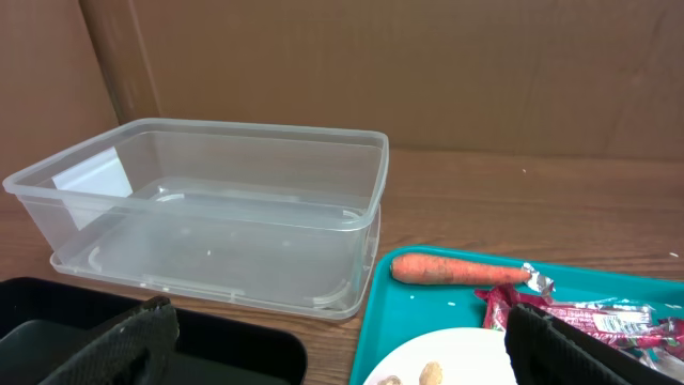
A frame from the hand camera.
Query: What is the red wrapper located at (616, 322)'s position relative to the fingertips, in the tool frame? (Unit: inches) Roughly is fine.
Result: 8 in to the right / 5 in down / 5 in forward.
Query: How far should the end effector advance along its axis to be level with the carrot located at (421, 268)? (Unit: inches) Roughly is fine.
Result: Around 7 in.
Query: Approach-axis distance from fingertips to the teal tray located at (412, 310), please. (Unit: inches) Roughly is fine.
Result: Around 6 in.
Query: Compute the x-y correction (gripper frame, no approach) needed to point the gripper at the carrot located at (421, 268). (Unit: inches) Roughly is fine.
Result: 3 in to the right / 5 in down.
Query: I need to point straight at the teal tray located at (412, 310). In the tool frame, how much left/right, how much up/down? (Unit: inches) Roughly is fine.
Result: 2 in to the right / 6 in down.
